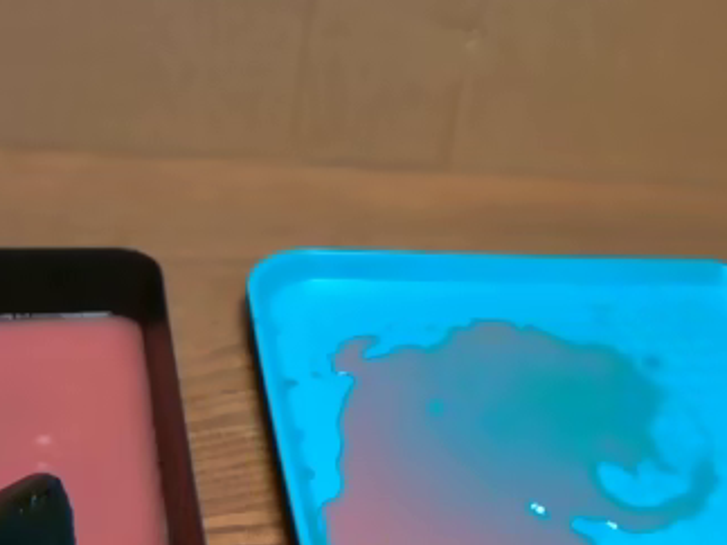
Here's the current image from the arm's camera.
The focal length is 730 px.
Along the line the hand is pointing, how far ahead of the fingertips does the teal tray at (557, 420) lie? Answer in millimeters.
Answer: 245 millimeters
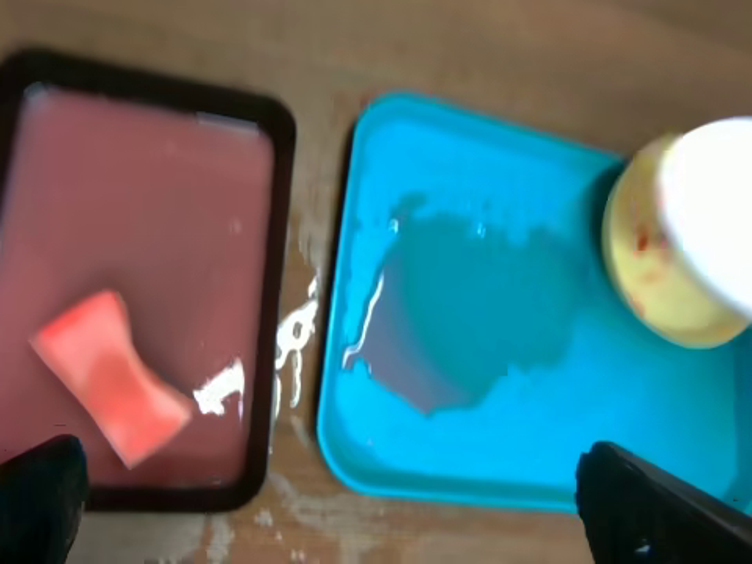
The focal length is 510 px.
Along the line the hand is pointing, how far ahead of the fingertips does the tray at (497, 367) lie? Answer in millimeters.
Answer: 262 millimeters
